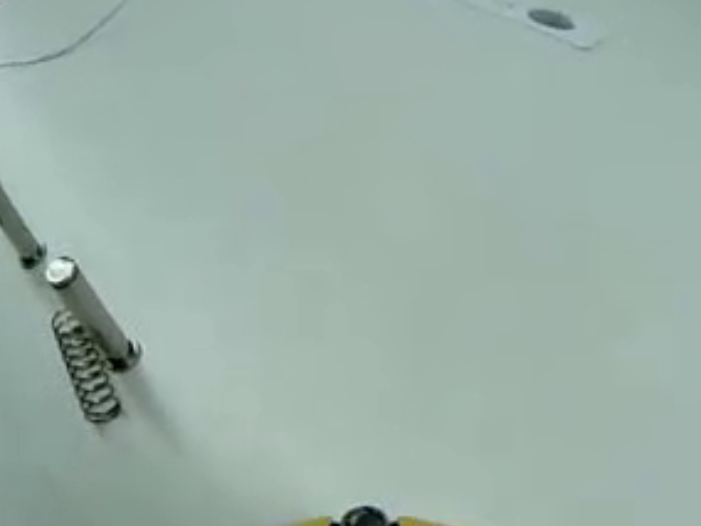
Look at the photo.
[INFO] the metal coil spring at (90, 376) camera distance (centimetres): 19
